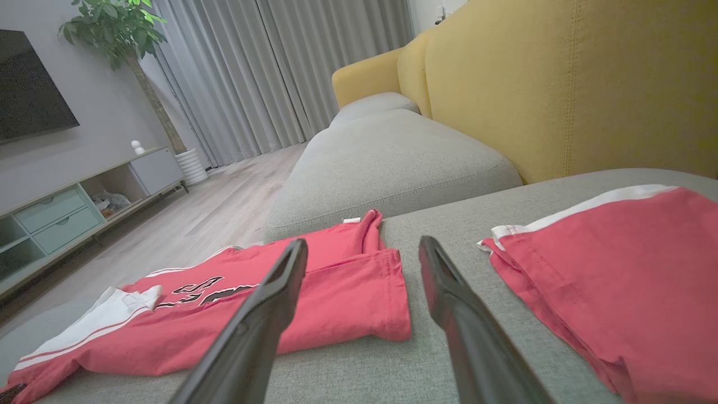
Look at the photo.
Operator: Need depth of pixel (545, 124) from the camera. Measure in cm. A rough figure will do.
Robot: Approximately 47 centimetres
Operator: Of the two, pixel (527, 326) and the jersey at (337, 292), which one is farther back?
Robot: The jersey at (337, 292)
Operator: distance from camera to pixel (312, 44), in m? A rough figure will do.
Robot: Approximately 3.11 metres
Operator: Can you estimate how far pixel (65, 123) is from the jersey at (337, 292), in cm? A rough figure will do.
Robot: Approximately 297 centimetres
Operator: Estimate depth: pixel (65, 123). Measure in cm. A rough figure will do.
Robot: Approximately 200 centimetres
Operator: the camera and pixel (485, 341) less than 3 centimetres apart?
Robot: No
